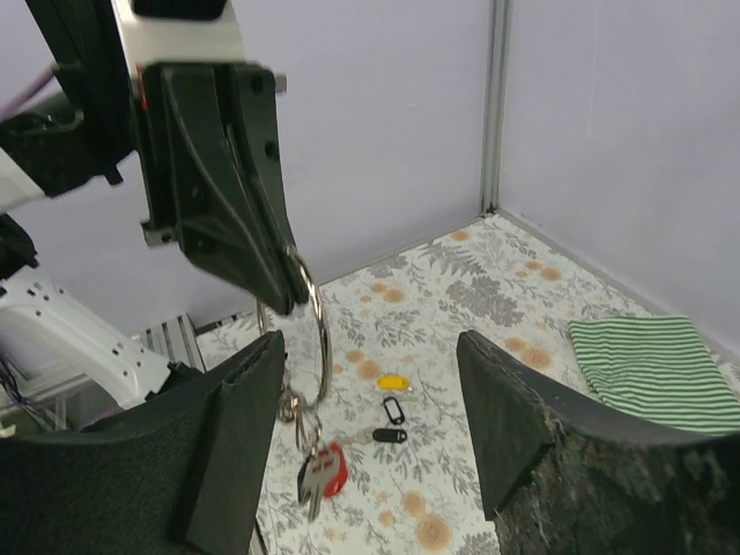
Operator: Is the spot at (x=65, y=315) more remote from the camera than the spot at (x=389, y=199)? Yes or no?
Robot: no
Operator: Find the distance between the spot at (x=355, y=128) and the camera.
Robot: 841 millimeters
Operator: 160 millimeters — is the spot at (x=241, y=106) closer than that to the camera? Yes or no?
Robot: no
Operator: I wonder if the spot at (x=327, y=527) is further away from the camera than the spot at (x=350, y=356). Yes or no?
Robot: no
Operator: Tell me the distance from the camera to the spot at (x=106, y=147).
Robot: 303 millimeters
